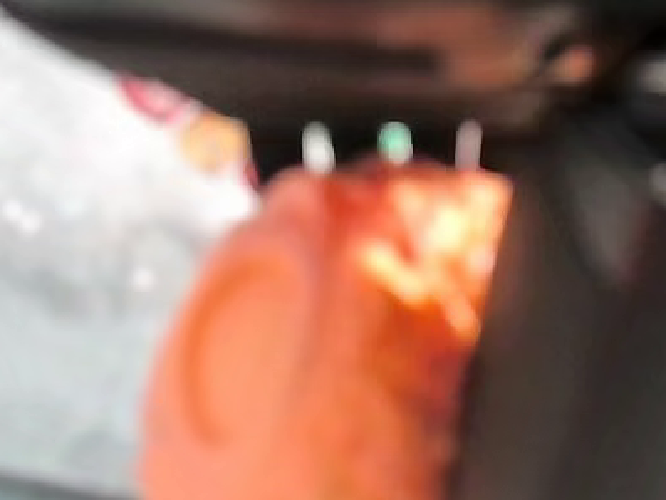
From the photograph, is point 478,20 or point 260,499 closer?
point 478,20

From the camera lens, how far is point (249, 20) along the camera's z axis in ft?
0.177

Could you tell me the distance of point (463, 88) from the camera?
0.200 feet

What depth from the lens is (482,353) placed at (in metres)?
0.063

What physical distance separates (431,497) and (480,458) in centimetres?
1.5

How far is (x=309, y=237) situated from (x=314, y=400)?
28 mm

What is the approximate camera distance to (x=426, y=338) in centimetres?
7.4

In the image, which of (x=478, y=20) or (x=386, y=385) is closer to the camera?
(x=478, y=20)

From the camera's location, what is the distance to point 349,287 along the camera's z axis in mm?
79

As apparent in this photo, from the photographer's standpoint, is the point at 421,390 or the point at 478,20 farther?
the point at 421,390

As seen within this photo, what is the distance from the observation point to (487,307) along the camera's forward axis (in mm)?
61

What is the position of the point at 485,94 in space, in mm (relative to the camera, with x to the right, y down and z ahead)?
(19, -19, 61)

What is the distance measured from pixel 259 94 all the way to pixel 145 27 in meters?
0.016

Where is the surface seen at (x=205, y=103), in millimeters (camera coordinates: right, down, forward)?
(-17, -20, 74)

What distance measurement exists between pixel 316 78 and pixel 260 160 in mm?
43

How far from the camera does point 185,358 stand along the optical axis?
0.103 m

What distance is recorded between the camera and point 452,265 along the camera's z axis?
8.3 centimetres

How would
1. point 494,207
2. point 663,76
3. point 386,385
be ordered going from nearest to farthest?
point 663,76 < point 386,385 < point 494,207

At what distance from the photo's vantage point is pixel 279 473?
8.0cm

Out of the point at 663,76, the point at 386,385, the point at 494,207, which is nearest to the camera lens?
the point at 663,76

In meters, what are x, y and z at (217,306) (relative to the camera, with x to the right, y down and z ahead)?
(-0.022, 0.011, 0.101)

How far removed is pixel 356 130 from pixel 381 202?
0.013 m
